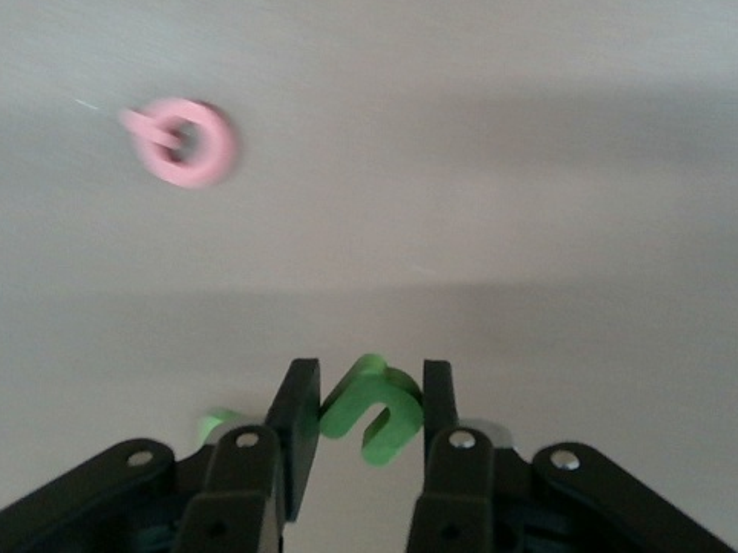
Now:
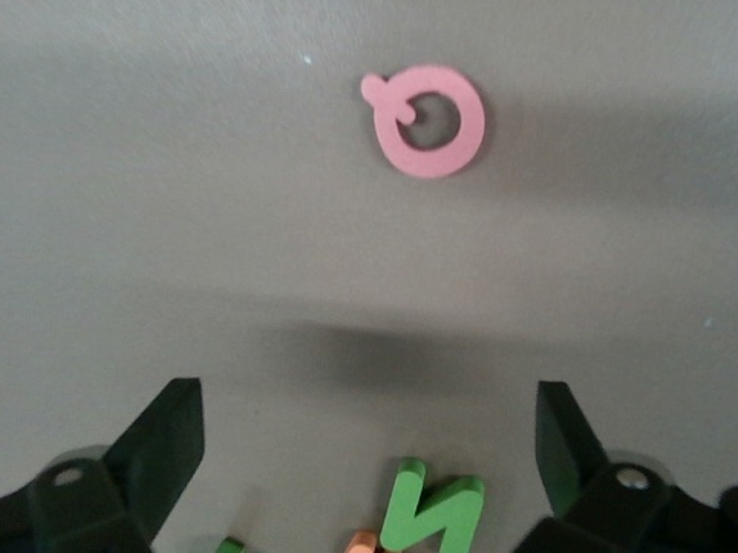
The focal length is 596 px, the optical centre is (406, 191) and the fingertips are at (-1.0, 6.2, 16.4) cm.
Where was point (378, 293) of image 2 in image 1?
[177, 279]
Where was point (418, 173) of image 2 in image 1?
[186, 184]
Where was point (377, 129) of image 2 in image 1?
[144, 153]
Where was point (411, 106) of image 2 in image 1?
[168, 132]
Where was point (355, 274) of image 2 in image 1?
[156, 267]
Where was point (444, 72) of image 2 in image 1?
[188, 104]
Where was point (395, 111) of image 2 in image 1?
[155, 137]
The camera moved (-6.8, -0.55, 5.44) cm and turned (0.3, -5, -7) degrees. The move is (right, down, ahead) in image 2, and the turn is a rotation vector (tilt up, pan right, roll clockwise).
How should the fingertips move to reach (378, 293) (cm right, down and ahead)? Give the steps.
In image 1: (177, 279)
Lens distortion: small
Corrected for the turn = (177, 279) rotated by (-0.3, 5, 7) degrees = (226, 255)
Disparity in x = 226 − 378 = -152 px
Pixels from centre = 226 − 406 = -180 px
Depth = (focal length × move right − pixels from centre × move ahead) / disparity = (596 × (-6.8) − (-180) × 5.44) / (-152) = (-4052.8 − (-979.2)) / (-152) = -3073.6 / (-152) = 20.2 cm
Right of the camera = (x − centre x) × depth / focal length = (378 − 406) × 20.2 / 596 = -0.9 cm
Down from the camera = (y − centre y) × depth / focal length = (293 − 191) × 20.2 / 596 = 3.5 cm
Offset = (right, down, depth) − fingertips = (-0.9, 3.5, 20.2) − (-1.0, 6.2, 16.4) = (0.1, -2.7, 3.8) cm
Would closing now pinch that exact spot? no
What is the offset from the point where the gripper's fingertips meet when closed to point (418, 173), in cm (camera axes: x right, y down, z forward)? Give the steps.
In image 1: (186, 184)
Lens distortion: small
Corrected for the turn = (186, 184) rotated by (-0.3, 5, 7) degrees = (246, 164)
Disparity in x = 246 − 418 = -172 px
Pixels from centre = 246 − 406 = -160 px
Depth = (focal length × move right − pixels from centre × move ahead) / disparity = (596 × (-6.8) − (-160) × 5.44) / (-172) = (-4052.8 − (-870.4)) / (-172) = -3182.4 / (-172) = 18.5 cm
Right of the camera = (x − centre x) × depth / focal length = (418 − 406) × 18.5 / 596 = 0.4 cm
Down from the camera = (y − centre y) × depth / focal length = (173 − 191) × 18.5 / 596 = -0.6 cm
Offset = (right, down, depth) − fingertips = (0.4, -0.6, 18.5) − (-1.0, 6.2, 16.4) = (1.4, -6.8, 2.1) cm
Would closing now pinch that exact spot? no
